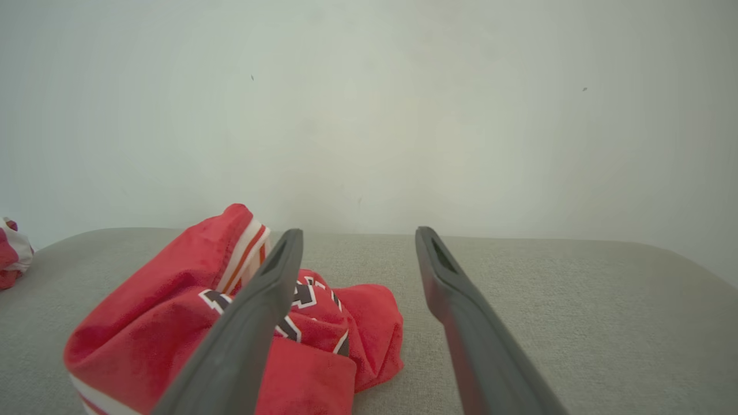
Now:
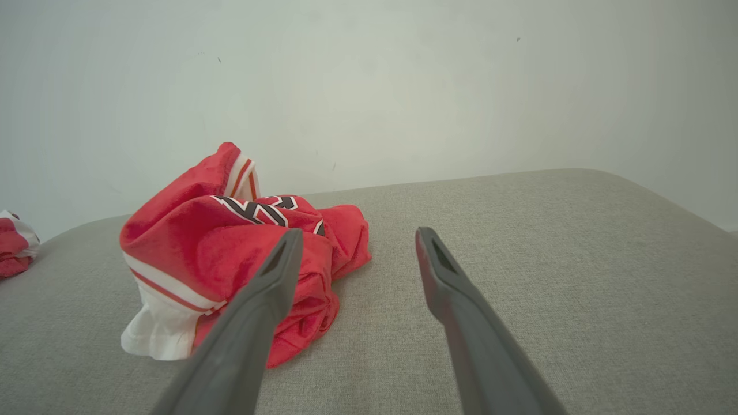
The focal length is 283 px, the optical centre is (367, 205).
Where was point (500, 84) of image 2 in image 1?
[558, 134]
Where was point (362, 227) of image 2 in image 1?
[395, 325]
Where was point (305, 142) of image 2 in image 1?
[331, 172]
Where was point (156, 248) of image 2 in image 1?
[112, 373]
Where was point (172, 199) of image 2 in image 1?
[146, 293]
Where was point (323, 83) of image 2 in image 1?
[359, 112]
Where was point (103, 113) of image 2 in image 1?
[125, 117]
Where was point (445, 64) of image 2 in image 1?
[498, 106]
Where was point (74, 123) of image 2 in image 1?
[95, 123]
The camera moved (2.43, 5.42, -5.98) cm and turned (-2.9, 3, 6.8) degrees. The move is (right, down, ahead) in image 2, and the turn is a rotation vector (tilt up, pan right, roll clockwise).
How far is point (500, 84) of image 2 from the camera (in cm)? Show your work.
In image 1: (558, 134)
Lens distortion: small
With the camera's turn undone = (558, 134) rotated by (2.9, -3, -6.8) degrees = (530, 100)
Disparity in x = 530 − 500 = 30 px
Pixels from centre = 530 − 367 = 163 px
Depth = (focal length × move right − pixels from centre × move ahead) ÷ disparity = (283 × 2.43 − 163 × (-5.98)) ÷ 30 = (687.69 − (-974.74)) ÷ 30 = 1662.43 ÷ 30 = 55.4 cm
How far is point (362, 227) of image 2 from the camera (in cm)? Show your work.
In image 1: (395, 325)
Lens distortion: small
With the camera's turn undone = (395, 325) rotated by (2.9, -3, -6.8) degrees = (393, 305)
Disparity in y = 305 − 227 = 78 px
Pixels from centre = 305 − 205 = 100 px
Depth = (focal length × move down − pixels from centre × move ahead) ÷ disparity = (283 × 5.42 − 100 × (-5.98)) ÷ 78 = (1533.86 − (-598)) ÷ 78 = 2131.86 ÷ 78 = 27.3 cm
